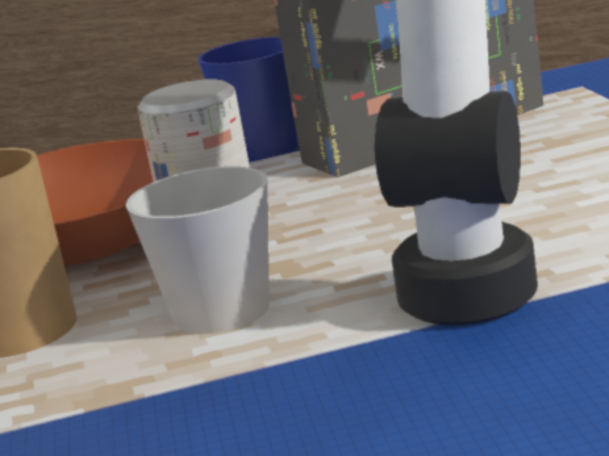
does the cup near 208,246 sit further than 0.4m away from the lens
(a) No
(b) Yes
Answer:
(b) Yes
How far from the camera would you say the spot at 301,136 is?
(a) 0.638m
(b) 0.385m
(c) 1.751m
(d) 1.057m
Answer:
(d) 1.057m
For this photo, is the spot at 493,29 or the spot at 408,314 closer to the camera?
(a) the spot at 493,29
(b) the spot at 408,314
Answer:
(b) the spot at 408,314
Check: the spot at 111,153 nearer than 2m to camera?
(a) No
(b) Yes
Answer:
(b) Yes
